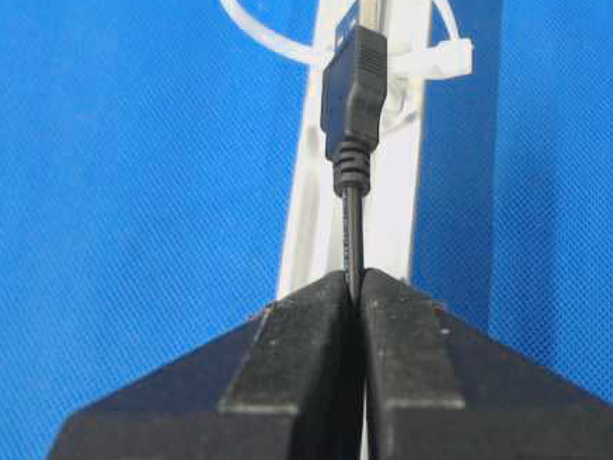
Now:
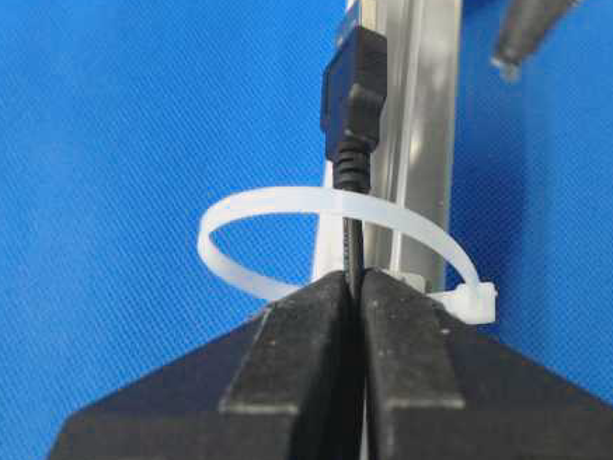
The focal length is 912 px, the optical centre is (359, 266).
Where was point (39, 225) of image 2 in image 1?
[75, 25]
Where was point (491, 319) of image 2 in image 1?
[471, 69]
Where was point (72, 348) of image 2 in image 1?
[106, 124]
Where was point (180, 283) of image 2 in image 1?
[200, 74]
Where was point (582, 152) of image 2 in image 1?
out of view
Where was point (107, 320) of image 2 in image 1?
[136, 102]
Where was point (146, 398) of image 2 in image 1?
on the gripper
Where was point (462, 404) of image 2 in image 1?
on the gripper
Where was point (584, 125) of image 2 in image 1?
out of view
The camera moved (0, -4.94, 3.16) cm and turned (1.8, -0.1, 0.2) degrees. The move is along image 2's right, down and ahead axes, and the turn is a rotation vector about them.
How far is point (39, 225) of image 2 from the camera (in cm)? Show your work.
Match in image 1: (75, 25)
Lens distortion: small
Corrected for the turn = (75, 25) rotated by (-1.8, 0.1, -0.2) degrees = (78, 57)
Parallax in y = 57 - 225 = -168 px
Pixels from centre = 57 - 266 = -209 px
Depth = (focal length * move down - pixels from centre * move ahead) / parallax = (912 * (-4.94) - (-209) * 3.16) / (-168) = (-4505.28 - (-660.44)) / (-168) = -3844.84 / (-168) = 22.9 cm
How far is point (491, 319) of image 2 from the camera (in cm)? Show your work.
Match in image 1: (471, 69)
Lens distortion: small
Corrected for the turn = (471, 69) rotated by (-1.8, 0.1, -0.2) degrees = (471, 98)
Parallax in y = 98 - 319 = -221 px
Pixels from centre = 98 - 266 = -168 px
Depth = (focal length * move down - pixels from centre * move ahead) / parallax = (912 * (-4.94) - (-168) * 3.16) / (-221) = (-4505.28 - (-530.88)) / (-221) = -3974.4 / (-221) = 18.0 cm
